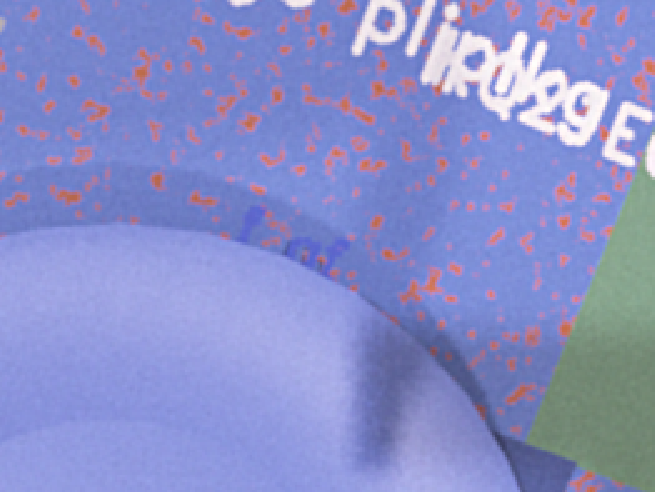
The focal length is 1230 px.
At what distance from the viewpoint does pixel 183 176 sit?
222 mm

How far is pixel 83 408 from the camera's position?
0.21m

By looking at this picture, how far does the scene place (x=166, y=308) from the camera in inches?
8.23

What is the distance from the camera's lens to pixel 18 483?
0.696 ft

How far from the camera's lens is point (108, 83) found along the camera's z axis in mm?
218

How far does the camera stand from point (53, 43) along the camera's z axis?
215mm
